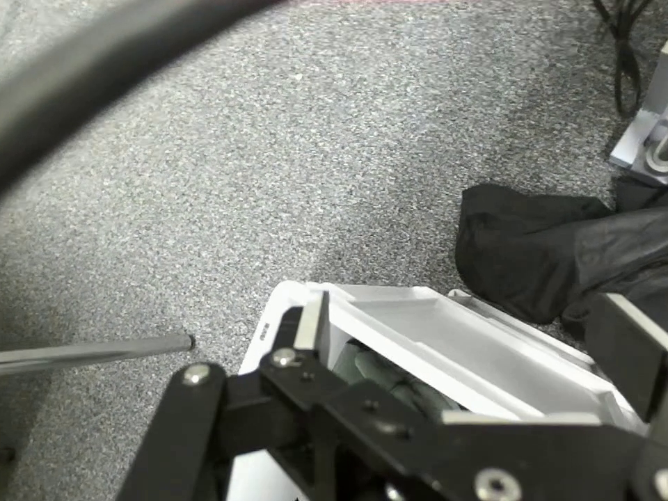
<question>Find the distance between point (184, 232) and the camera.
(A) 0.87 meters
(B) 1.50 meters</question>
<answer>B</answer>
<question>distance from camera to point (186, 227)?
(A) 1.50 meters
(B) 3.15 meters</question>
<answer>A</answer>
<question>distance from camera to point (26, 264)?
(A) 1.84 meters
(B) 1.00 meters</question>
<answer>A</answer>
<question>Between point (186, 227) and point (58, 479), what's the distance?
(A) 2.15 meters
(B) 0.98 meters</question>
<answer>B</answer>
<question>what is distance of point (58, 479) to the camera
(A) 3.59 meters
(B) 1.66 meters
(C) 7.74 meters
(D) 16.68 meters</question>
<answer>B</answer>
